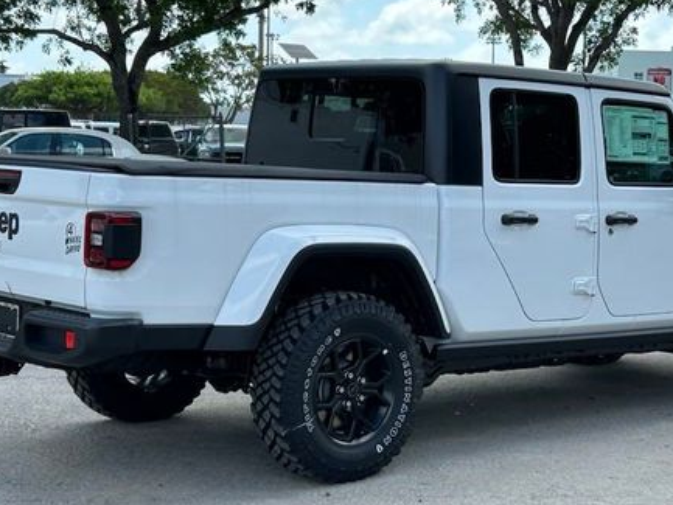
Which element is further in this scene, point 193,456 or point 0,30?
point 0,30

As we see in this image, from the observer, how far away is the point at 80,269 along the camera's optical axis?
489 centimetres

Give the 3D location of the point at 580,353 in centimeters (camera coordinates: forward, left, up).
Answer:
(632, -130, -54)

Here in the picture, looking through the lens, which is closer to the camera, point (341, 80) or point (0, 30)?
point (341, 80)

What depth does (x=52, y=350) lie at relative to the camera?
4.89m

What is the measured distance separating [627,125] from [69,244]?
326cm

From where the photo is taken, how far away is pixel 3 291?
5332mm

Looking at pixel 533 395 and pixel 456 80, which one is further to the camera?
pixel 533 395

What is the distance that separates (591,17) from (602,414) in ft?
57.3

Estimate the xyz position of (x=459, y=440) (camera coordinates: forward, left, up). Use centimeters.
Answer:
(639, -66, -100)

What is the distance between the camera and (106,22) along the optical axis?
2286cm

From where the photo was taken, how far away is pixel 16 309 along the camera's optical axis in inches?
206

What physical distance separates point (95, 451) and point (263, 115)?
6.74ft

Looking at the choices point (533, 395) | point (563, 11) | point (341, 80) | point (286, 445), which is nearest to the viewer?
point (286, 445)

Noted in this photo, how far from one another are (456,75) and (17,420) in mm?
3103

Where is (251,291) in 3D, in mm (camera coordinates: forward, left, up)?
(5059, 359, -163)

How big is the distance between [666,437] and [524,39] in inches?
818

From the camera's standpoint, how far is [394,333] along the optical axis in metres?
5.44

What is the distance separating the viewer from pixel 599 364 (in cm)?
850

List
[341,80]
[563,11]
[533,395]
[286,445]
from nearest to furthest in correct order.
[286,445] < [341,80] < [533,395] < [563,11]

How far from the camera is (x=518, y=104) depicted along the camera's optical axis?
6.11 m

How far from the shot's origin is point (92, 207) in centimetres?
481

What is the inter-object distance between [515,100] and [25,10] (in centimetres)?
1927
